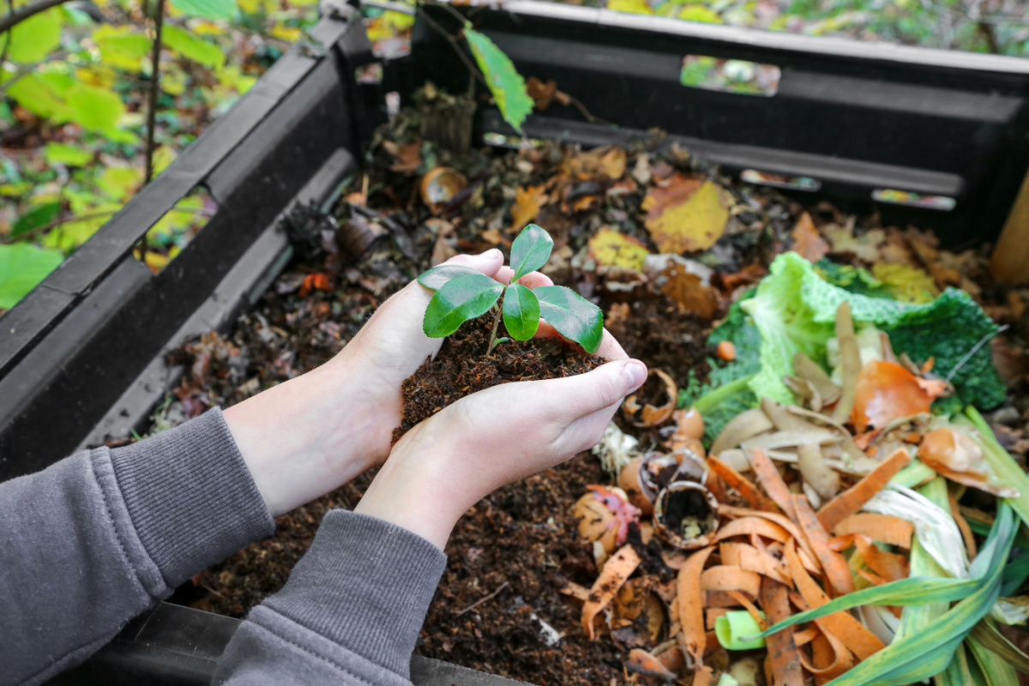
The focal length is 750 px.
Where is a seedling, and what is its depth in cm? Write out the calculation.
Location: (514, 303)
Edges: (418, 279), (598, 309)
Apparent size = sqrt((598 - 418)**2 + (309 - 279)**2) = 182 px
True size ~ 9.0 cm
Distance from the camera = focal length * true size / apparent size = 750 * 9.0 / 182 = 37.1 cm
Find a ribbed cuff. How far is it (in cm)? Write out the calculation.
Location: (191, 496)
Edges: (165, 431), (216, 561)
Apparent size = sqrt((216 - 165)**2 + (561 - 431)**2) = 140 px
True size ~ 6.9 cm
Distance from the camera = focal length * true size / apparent size = 750 * 6.9 / 140 = 37.0 cm
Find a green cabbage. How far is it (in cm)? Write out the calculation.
Location: (812, 324)
Edges: (725, 320), (989, 346)
Apparent size = sqrt((989 - 725)**2 + (346 - 320)**2) = 265 px
True size ~ 21.1 cm
Distance from the camera = focal length * true size / apparent size = 750 * 21.1 / 265 = 59.7 cm
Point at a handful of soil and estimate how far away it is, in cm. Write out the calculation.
Location: (484, 368)
Edges: (401, 391), (601, 358)
Apparent size = sqrt((601 - 401)**2 + (391 - 358)**2) = 203 px
True size ~ 11.0 cm
Distance from the camera = focal length * true size / apparent size = 750 * 11.0 / 203 = 40.6 cm
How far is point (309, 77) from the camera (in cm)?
67.4
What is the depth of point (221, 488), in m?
0.377
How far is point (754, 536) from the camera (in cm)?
48.7
